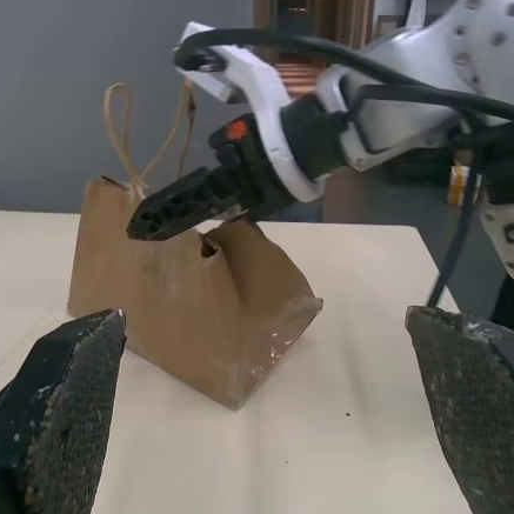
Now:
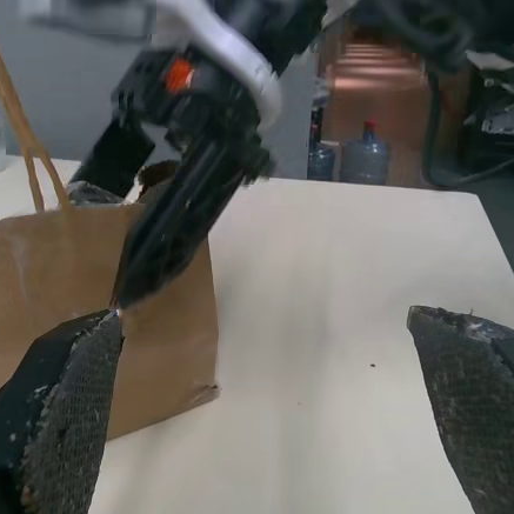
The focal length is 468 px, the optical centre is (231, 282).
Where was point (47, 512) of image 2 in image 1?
on the gripper
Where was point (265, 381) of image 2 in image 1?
[250, 440]
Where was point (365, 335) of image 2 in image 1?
[334, 382]
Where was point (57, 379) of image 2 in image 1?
on the gripper
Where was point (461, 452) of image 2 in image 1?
on the gripper
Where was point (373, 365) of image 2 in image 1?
[346, 412]
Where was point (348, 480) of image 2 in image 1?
out of view
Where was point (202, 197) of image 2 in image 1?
moved
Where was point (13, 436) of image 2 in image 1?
on the gripper
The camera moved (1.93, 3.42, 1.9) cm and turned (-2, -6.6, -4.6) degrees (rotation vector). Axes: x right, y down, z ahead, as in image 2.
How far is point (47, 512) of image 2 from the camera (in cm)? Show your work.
Match in image 1: it moves with the camera, so can't triangulate
Depth: about 6.2 cm
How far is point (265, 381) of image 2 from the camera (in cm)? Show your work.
Match in image 1: (250, 440)
Lens distortion: small
Without the rotation = (250, 440) rotated by (2, 6.6, 4.6) degrees = (292, 427)
Disparity in y = 427 - 381 = 46 px
Pixels from centre = 427 - 282 = 145 px
Depth = (focal length * move down - pixels from centre * move ahead) / disparity = (468 * 3.42 - 145 * 1.9) / 46 = (1600.56 - 275.5) / 46 = 1325.06 / 46 = 28.8 cm
